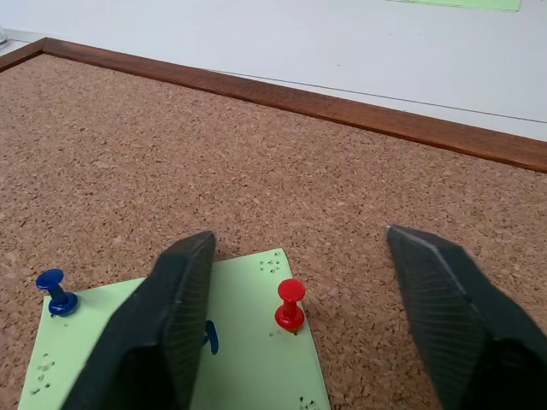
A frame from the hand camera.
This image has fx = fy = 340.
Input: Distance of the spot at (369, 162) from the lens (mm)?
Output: Around 136 mm.
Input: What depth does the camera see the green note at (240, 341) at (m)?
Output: Roughly 0.089 m from the viewpoint.
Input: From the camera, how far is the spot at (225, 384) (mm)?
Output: Roughly 82 mm.
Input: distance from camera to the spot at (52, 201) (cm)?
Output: 13.0 cm.
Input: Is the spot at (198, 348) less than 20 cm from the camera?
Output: Yes
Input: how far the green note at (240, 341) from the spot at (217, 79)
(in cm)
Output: approx 14.7 cm
